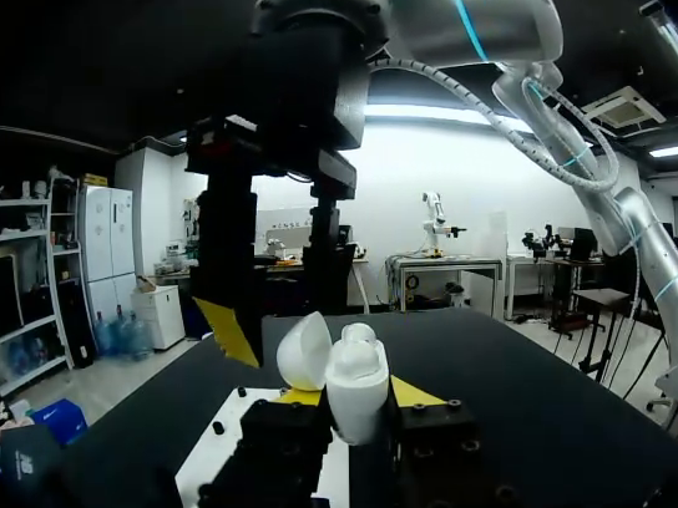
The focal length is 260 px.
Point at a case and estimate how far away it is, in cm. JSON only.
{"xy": [357, 389], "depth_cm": 8.3}
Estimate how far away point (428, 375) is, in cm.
36.5
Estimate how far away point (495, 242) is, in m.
2.745
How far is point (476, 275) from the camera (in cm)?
292.2
